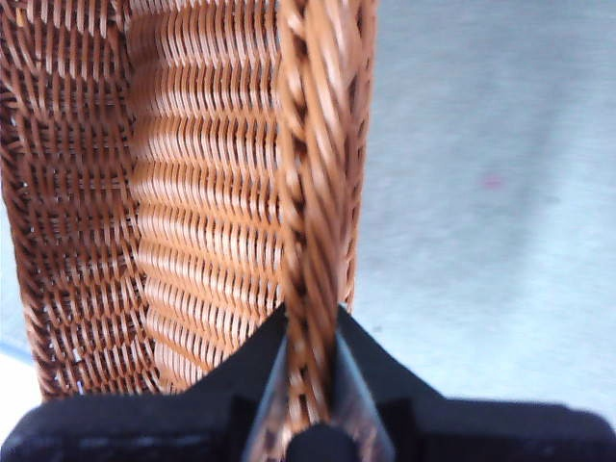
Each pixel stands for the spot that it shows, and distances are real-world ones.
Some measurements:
pixel [184, 109] ↔ pixel [561, 58] distance	9.1 inches
proximity winner pixel [184, 109] vs pixel [420, 39]	pixel [184, 109]
pixel [445, 158] depth (from camera)	11.8 inches
pixel [363, 79] distance to camera	4.3 inches
